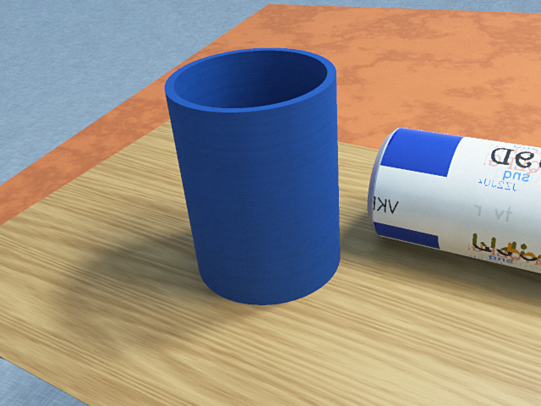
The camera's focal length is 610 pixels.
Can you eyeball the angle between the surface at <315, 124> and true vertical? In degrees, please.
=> 0
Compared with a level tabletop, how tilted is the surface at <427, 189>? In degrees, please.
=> 58
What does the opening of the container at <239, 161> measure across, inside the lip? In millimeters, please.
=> 78
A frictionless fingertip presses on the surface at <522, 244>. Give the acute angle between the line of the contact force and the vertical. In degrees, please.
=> 88
